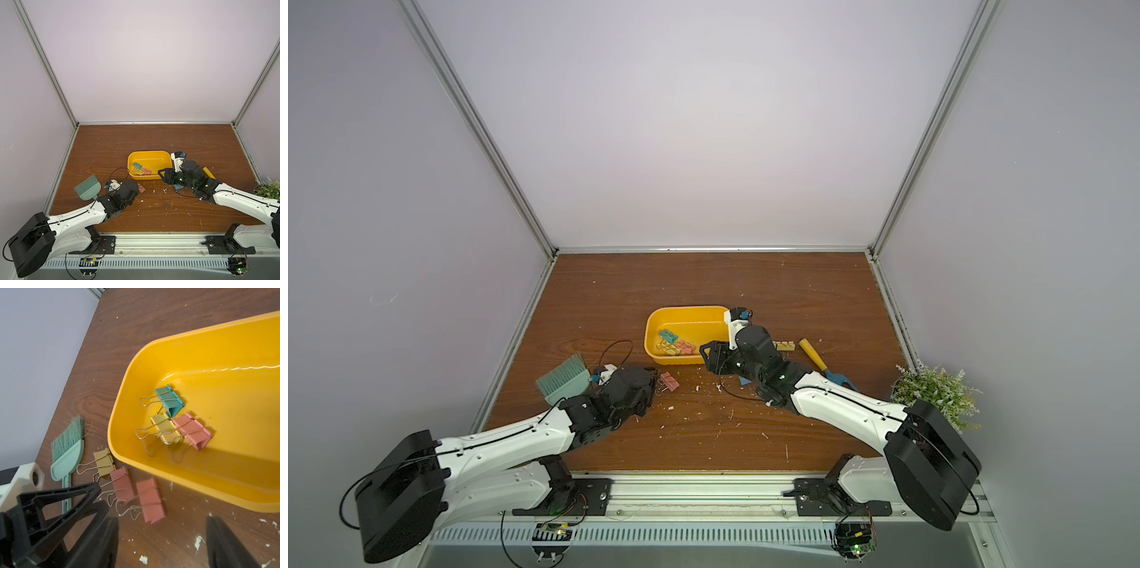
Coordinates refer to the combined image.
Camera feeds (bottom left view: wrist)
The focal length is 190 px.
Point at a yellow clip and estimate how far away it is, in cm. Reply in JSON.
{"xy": [104, 462], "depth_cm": 34.4}
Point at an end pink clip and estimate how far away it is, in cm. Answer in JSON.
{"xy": [150, 499], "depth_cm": 26.3}
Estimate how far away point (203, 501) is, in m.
0.227
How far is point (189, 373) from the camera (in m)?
0.299
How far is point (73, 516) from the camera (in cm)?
19.0
